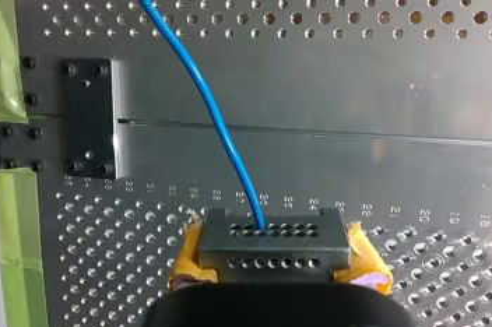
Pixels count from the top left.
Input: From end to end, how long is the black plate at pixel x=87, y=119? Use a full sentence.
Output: Measured along its longest side, the black plate at pixel x=87, y=119 is about 0.098 m.
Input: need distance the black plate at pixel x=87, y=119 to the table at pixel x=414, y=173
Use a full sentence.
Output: The 3D distance between the black plate at pixel x=87, y=119 and the table at pixel x=414, y=173 comes to 0.266 m.
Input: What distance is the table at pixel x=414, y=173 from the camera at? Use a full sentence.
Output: The distance from the camera to the table at pixel x=414, y=173 comes out to 0.301 m.
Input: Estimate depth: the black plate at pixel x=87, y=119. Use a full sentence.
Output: From the viewpoint of this photo, the black plate at pixel x=87, y=119 is 0.355 m away.
